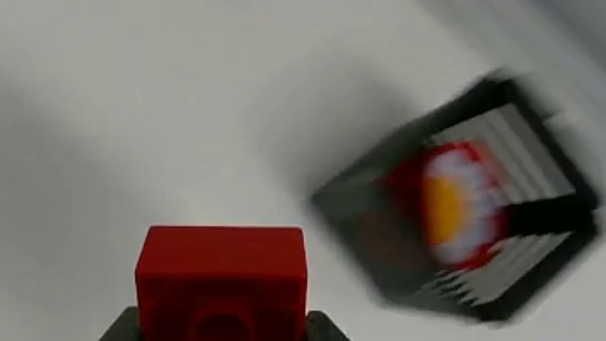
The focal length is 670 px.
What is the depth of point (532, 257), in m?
0.296
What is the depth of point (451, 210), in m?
0.321
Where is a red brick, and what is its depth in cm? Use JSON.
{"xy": [221, 301], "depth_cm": 12.8}
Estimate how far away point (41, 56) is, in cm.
34.7
